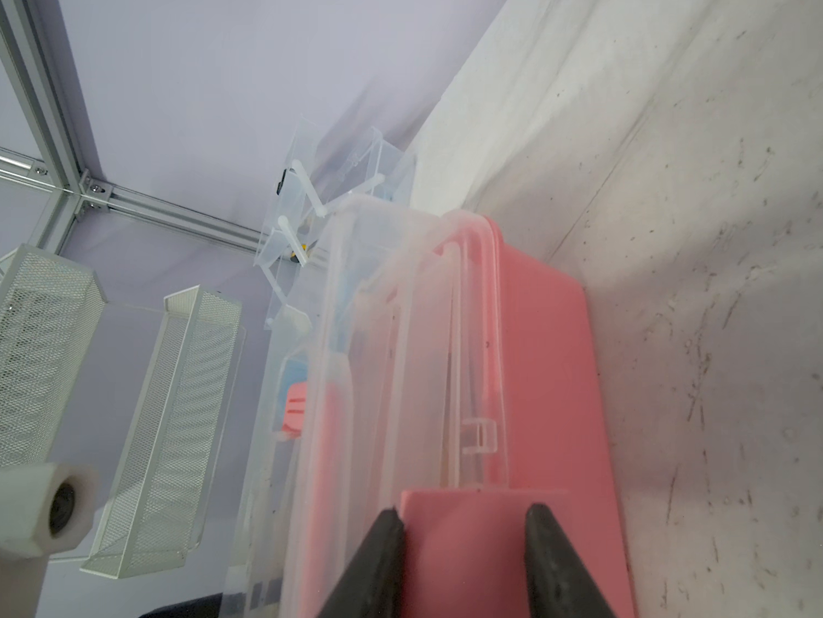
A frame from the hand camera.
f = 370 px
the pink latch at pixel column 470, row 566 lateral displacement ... Right by 0.2 cm
